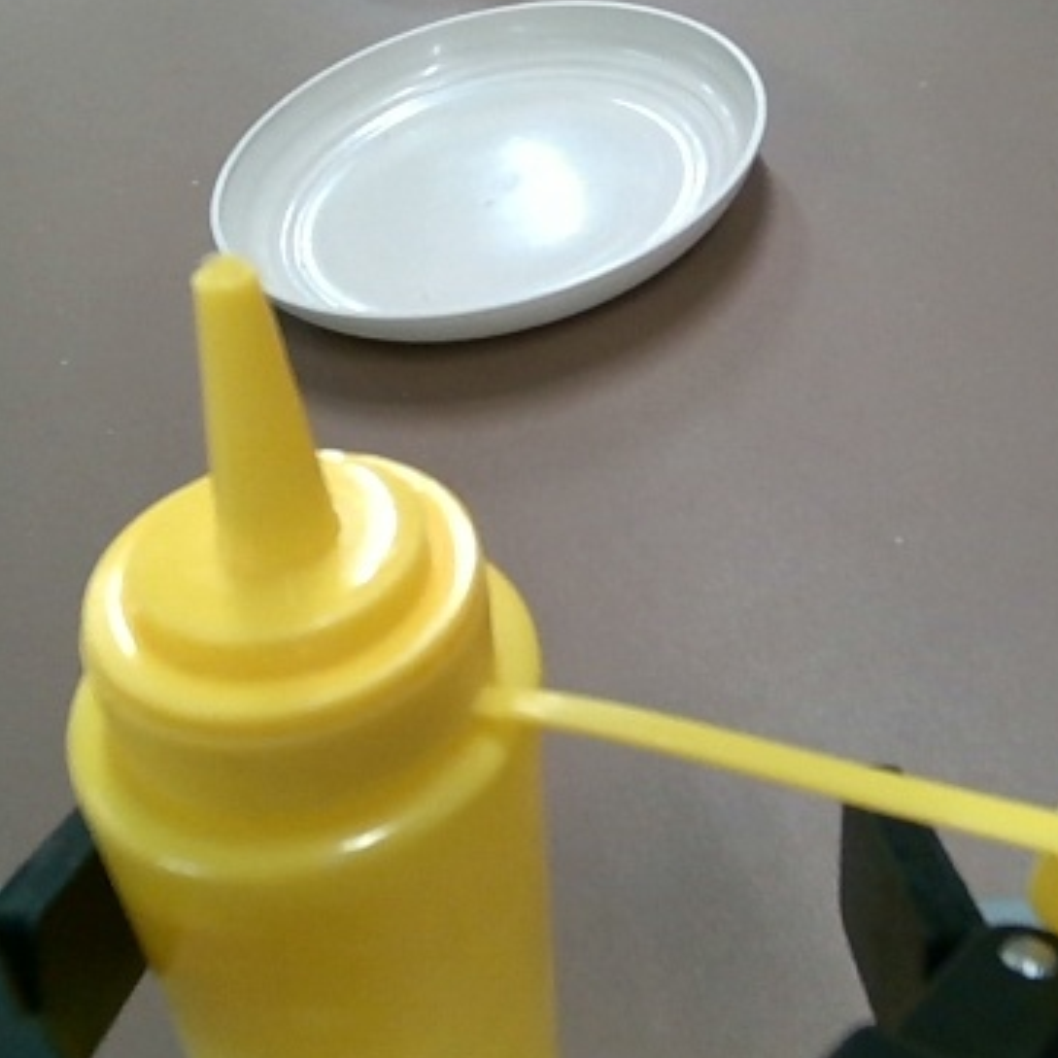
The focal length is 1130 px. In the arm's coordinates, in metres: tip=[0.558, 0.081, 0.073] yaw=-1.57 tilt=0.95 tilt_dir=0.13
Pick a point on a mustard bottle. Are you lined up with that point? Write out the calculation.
Mustard bottle: pixel (330, 843)
Spot straight below the gripper: (522, 789)
Error right in the image ≈ -0.009 m
Error up in the image ≈ -0.028 m
Image right, in the arm's axes = (cos(yaw), sin(yaw)) = (cos(-1.57), sin(-1.57)) = (0.001, -1.000)
Image up, in the arm's axes = (-sin(yaw), cos(yaw)) = (1.000, 0.001)
Move = error right · image right + error up · image up = -0.009 · (0.001, -1.000) + (-0.028) · (1.000, 0.001) = (-0.028, 0.009) m
Goal = tip + move = (0.558, 0.081) + (-0.028, 0.009) = (0.530, 0.090) m
Length of the move = √((-0.028)² + 0.009²) = 0.029 m
Lined up (within 0.02 m)? 0.029 ≥ 0.02, so no
